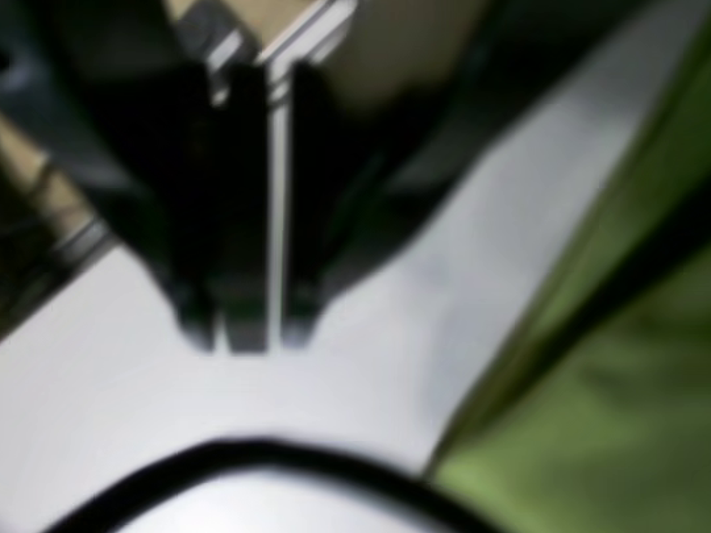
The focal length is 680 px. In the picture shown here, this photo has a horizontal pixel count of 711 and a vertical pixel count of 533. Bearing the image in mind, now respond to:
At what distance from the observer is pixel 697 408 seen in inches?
7.60

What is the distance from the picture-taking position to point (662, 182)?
0.183 metres

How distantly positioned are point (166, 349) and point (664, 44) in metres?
0.174

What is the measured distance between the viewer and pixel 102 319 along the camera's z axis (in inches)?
9.33

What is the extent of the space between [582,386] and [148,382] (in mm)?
144

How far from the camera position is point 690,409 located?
0.193 metres

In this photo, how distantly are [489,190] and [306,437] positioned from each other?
106 mm

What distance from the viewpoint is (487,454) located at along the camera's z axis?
0.211 meters

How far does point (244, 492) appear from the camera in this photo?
9.77 inches

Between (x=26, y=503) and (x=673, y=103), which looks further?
(x=26, y=503)

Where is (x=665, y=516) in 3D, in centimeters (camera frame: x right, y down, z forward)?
(8.0, 6.6, 20.4)

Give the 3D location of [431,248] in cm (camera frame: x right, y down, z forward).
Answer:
(2.3, -0.5, 20.6)

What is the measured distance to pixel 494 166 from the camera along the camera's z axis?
194 millimetres

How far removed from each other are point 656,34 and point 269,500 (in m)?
0.187

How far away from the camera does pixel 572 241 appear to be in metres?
0.197

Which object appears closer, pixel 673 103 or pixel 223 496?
pixel 673 103
